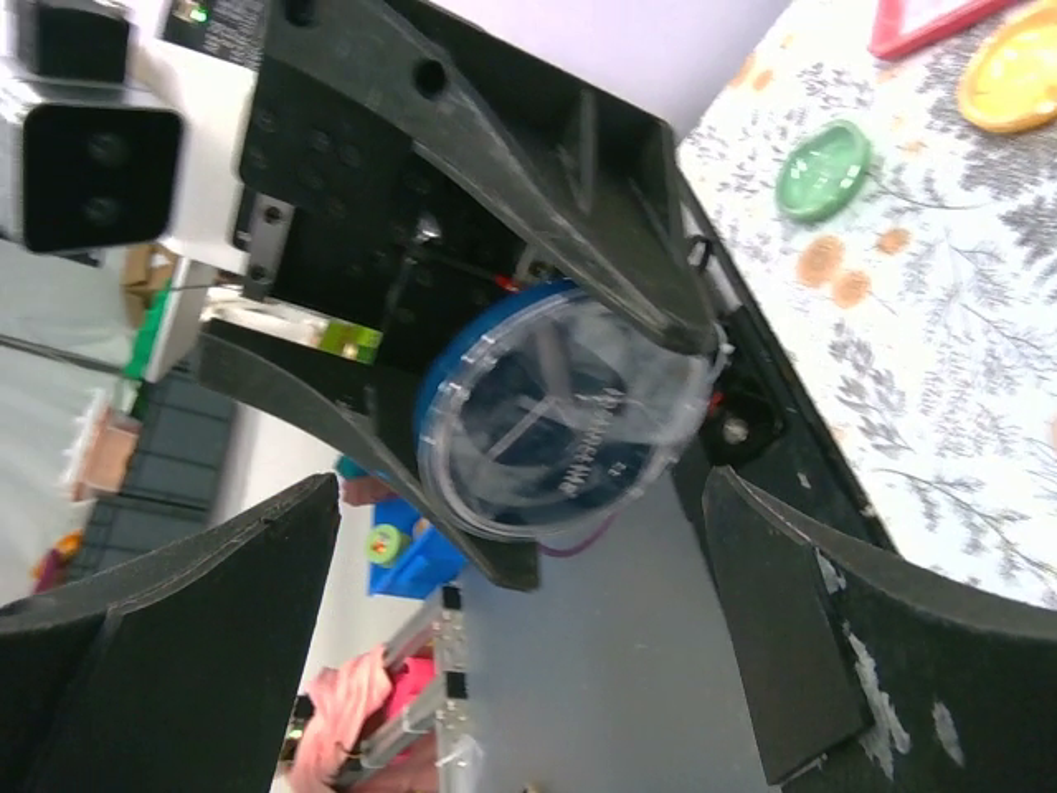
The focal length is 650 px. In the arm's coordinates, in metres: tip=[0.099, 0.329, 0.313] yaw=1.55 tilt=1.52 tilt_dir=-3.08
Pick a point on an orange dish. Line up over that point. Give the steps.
Orange dish: at (1008, 91)
Going straight down, the gripper lands at: (523, 487)
Gap right in the picture ~ 0.088 m
Gap up in the picture ~ 0.291 m
Picture right, in the arm's axes = (cos(yaw), sin(yaw)) = (cos(1.55), sin(1.55)) = (0.021, 1.000)
Picture up, in the arm's axes = (-sin(yaw), cos(yaw)) = (-1.000, 0.021)
Move = gap right * picture right + gap up * picture up = 0.088 * (0.021, 1.000) + 0.291 * (-1.000, 0.021) = (-0.289, 0.094) m
Target = tip + move = (0.099, 0.329) + (-0.289, 0.094) = (-0.190, 0.423) m
Length of the move = sqrt((-0.289)**2 + 0.094**2) = 0.304 m
Lined up before the move (within 0.02 m)? 0.304 >= 0.02, so no
